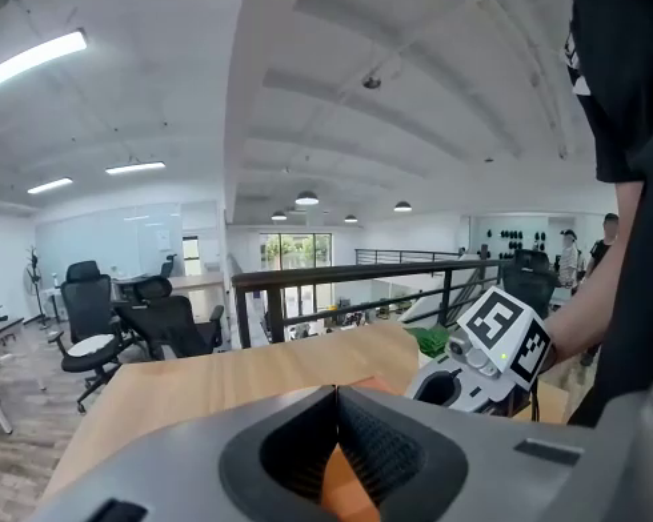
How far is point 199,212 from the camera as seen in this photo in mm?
4653

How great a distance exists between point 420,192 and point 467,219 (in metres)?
1.940

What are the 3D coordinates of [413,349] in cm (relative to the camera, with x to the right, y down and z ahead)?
(32.2, 32.2, 65.4)

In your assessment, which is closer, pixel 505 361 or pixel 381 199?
pixel 505 361

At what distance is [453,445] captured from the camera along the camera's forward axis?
3.8 cm

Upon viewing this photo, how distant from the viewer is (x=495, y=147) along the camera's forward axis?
142.83 inches

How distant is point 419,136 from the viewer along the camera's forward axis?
3.926 metres

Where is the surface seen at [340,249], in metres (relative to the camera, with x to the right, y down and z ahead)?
(0.477, -0.396, 6.911)

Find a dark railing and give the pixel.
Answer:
(351,276)

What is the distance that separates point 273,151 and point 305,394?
16.910 ft

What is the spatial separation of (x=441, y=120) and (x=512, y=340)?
15.620 ft

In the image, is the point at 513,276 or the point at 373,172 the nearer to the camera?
the point at 513,276

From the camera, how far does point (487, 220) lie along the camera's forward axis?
5758mm

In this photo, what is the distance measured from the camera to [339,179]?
565.8 centimetres

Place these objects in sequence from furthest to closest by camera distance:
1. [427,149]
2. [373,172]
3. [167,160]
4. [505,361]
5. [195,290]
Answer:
[373,172]
[427,149]
[167,160]
[195,290]
[505,361]

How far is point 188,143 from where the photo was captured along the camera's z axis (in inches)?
140.55

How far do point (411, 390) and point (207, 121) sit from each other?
474.3cm

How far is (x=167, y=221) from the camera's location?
13.678 feet
